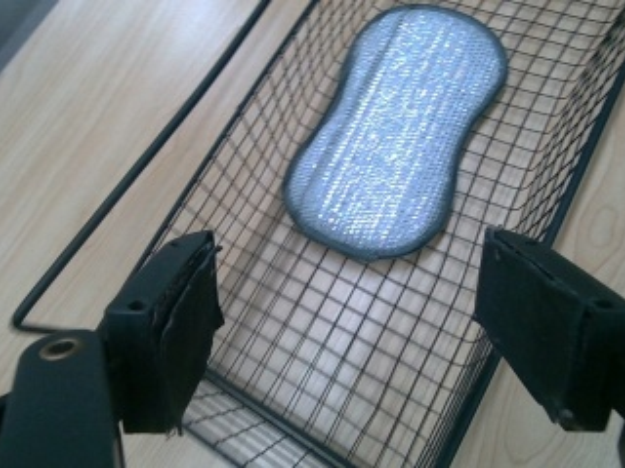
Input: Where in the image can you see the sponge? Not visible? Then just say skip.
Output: <401, 125>
